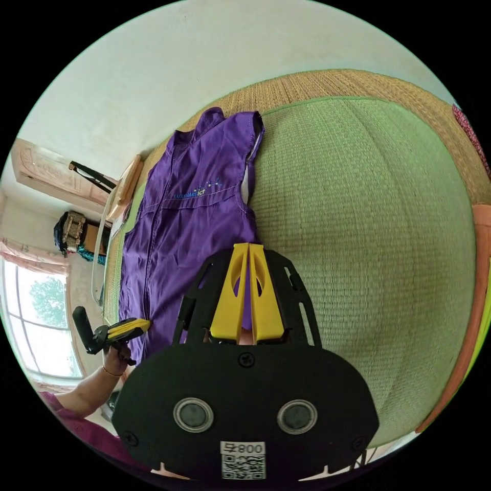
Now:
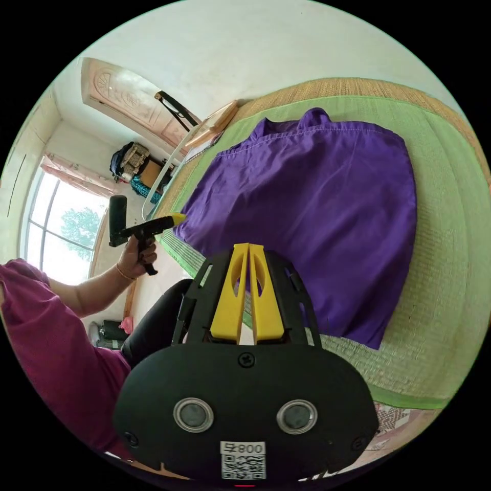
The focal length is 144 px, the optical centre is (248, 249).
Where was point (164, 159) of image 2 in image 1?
[99, 220]
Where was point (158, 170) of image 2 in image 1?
[99, 231]
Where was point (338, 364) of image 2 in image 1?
on the gripper
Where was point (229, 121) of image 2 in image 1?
[136, 184]
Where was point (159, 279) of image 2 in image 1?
hidden
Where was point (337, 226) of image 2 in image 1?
hidden
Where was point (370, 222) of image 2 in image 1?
hidden
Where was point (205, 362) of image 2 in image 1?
on the gripper
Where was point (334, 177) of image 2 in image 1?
hidden
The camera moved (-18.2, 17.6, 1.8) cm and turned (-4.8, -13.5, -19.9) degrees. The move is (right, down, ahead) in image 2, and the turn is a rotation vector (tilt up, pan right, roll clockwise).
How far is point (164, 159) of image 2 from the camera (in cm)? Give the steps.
In image 1: (99, 220)
Lens distortion: too large to triangulate
Depth by eye: about 172.7 cm
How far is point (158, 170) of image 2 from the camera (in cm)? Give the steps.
In image 1: (99, 231)
Lens distortion: too large to triangulate
Depth by eye: about 183.6 cm
